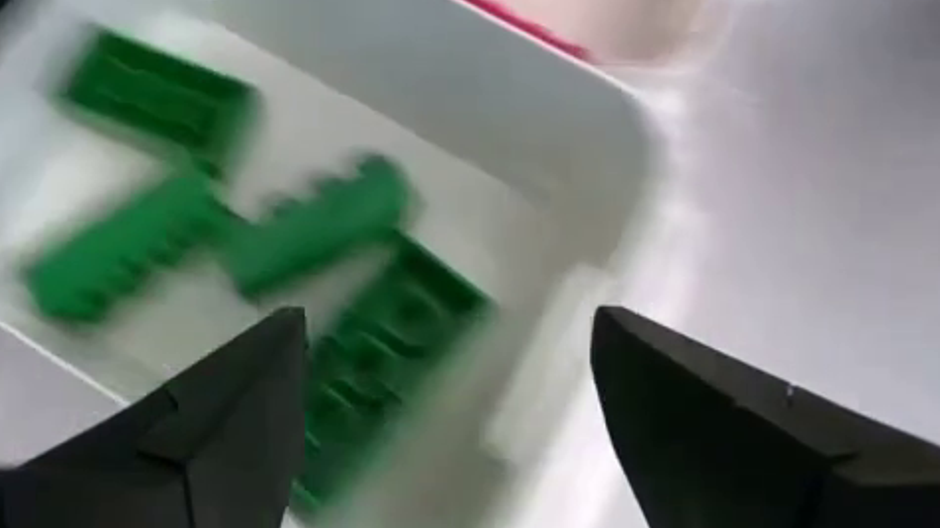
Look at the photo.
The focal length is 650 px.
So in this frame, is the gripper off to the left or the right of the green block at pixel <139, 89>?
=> right
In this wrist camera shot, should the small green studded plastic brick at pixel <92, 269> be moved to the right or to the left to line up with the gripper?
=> right
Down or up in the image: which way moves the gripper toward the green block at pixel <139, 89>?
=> up
